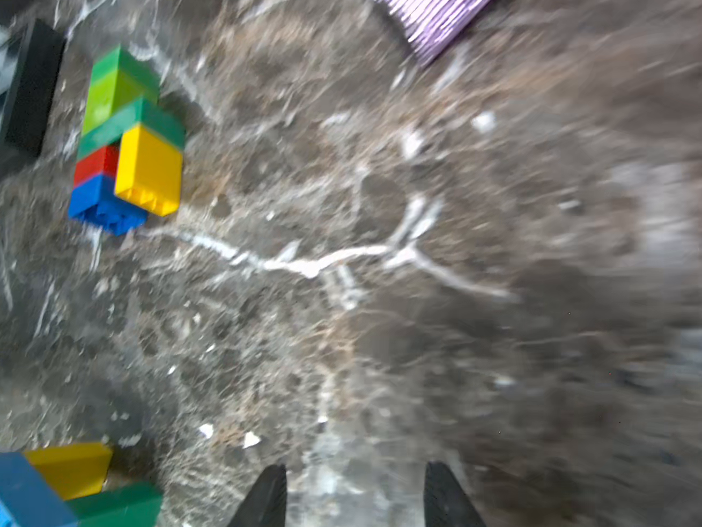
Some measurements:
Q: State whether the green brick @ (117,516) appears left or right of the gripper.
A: left
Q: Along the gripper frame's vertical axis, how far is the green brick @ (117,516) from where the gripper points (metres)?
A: 0.075 down
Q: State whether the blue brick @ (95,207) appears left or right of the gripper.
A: left
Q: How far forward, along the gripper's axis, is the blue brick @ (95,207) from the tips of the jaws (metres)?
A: 0.159
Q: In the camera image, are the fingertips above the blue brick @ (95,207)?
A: no
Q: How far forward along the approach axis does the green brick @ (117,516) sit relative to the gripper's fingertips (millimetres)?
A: 35
